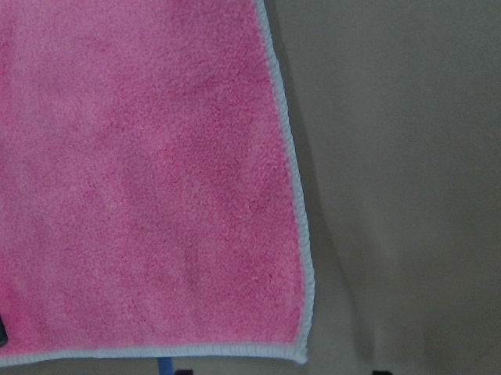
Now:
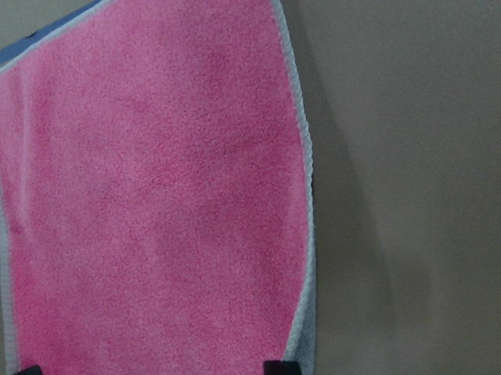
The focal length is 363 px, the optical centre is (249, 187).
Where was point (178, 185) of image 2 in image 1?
[137, 128]
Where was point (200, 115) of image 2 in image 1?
[160, 53]
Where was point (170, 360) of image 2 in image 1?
[125, 311]
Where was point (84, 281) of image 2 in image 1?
[42, 231]
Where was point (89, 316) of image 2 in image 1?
[46, 266]
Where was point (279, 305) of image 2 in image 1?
[234, 251]
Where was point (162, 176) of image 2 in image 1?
[120, 118]
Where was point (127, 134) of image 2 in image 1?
[87, 75]
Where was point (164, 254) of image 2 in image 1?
[122, 201]
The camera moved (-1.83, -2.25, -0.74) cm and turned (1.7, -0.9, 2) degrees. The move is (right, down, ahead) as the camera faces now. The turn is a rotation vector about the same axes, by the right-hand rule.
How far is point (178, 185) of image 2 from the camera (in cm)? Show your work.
Match in image 1: (137, 128)
Lens distortion: small
With the camera's turn undone = (137, 128) rotated by (-1.7, 0.9, -2) degrees = (142, 143)
Disparity in y = 143 - 185 = -42 px
Pixels from centre = 143 - 187 = -44 px
Depth = (focal length * move down - pixels from centre * move ahead) / disparity = (363 * (-2.25) - (-44) * (-0.74)) / (-42) = (-816.75 - 32.56) / (-42) = -849.31 / (-42) = 20.2 cm
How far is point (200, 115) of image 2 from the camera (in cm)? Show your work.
Match in image 1: (160, 53)
Lens distortion: small
With the camera's turn undone = (160, 53) rotated by (-1.7, 0.9, -2) degrees = (163, 69)
Disparity in y = 69 - 115 = -46 px
Pixels from centre = 69 - 187 = -118 px
Depth = (focal length * move down - pixels from centre * move ahead) / disparity = (363 * (-2.25) - (-118) * (-0.74)) / (-46) = (-816.75 - 87.32) / (-46) = -904.07 / (-46) = 19.7 cm
